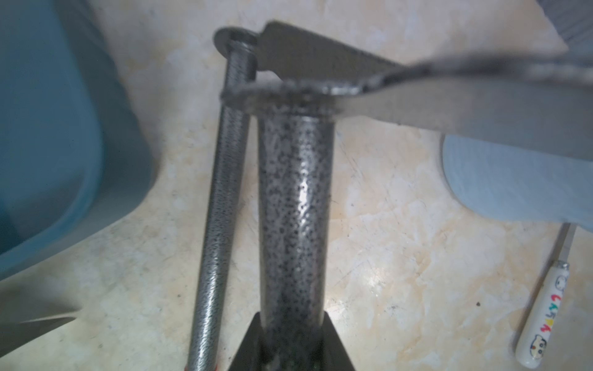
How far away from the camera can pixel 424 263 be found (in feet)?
0.592

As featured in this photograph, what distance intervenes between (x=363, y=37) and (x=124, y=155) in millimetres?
202

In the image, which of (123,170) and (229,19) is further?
(229,19)

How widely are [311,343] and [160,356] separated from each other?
0.615 ft

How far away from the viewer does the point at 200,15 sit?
0.181 meters

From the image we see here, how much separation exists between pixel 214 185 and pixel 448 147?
18.9cm

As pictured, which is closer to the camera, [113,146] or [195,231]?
[113,146]

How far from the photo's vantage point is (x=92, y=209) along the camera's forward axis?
0.369ft

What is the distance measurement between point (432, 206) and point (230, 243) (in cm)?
17.2

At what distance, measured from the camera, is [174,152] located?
0.181m

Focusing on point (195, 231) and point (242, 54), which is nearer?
point (242, 54)

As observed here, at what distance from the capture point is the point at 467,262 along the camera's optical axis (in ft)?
0.591

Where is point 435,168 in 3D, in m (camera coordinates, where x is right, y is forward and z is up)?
(0.123, 0.180, 0.023)

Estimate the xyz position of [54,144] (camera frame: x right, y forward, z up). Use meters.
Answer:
(-0.205, 0.179, 0.042)

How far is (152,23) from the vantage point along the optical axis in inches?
7.13

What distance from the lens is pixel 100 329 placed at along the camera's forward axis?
18.3cm

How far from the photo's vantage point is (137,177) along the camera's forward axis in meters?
0.148
